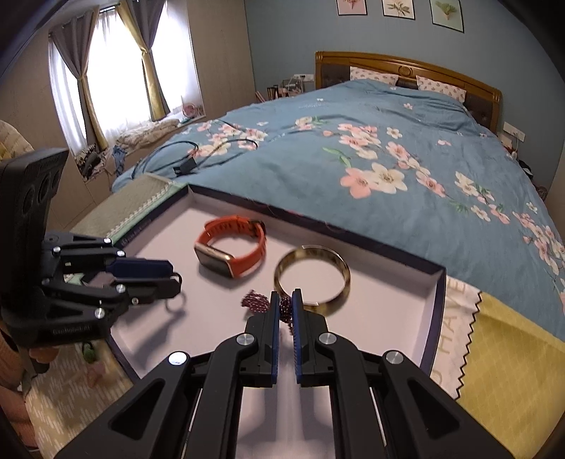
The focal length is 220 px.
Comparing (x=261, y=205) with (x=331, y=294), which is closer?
(x=331, y=294)

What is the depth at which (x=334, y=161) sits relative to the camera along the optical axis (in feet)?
1.357

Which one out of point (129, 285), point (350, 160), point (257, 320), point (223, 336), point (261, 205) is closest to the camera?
point (257, 320)

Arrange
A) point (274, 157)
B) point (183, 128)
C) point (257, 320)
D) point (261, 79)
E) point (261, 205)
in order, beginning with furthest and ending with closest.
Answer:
point (261, 79) > point (183, 128) > point (274, 157) > point (261, 205) > point (257, 320)

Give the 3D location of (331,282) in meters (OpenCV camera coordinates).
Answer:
(0.039, 0.031, 0.171)

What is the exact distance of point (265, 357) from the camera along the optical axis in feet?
0.237

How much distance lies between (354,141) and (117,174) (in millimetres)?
2004

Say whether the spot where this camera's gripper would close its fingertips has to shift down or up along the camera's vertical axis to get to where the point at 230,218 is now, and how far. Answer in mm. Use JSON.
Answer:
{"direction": "up", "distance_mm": 62}

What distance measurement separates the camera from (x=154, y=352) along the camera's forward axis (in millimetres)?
137

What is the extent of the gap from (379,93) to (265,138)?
115.8 centimetres

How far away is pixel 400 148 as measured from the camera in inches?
20.90

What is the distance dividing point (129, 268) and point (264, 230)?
0.126 meters

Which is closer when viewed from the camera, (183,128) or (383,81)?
(383,81)

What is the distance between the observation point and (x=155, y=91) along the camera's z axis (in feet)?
5.189

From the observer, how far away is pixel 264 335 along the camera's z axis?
3.27 inches

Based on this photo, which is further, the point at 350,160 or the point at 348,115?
the point at 348,115

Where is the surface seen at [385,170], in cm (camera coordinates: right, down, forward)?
(21.6, -15.7, 40.7)

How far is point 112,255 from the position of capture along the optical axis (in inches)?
5.53

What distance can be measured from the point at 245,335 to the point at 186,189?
232 mm

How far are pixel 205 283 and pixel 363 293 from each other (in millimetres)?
134

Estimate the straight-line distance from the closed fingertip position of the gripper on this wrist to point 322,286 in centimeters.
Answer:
5.1

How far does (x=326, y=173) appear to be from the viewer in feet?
1.281

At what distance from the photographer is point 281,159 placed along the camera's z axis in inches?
17.41

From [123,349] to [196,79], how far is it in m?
2.489

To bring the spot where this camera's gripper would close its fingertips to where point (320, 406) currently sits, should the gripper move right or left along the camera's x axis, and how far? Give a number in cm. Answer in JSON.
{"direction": "right", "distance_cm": 2.2}

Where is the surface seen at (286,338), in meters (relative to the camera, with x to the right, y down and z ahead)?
(0.002, 0.066, 0.144)

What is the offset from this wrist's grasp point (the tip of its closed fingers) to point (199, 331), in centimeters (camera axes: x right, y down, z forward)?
(-6.6, 3.1, 2.1)
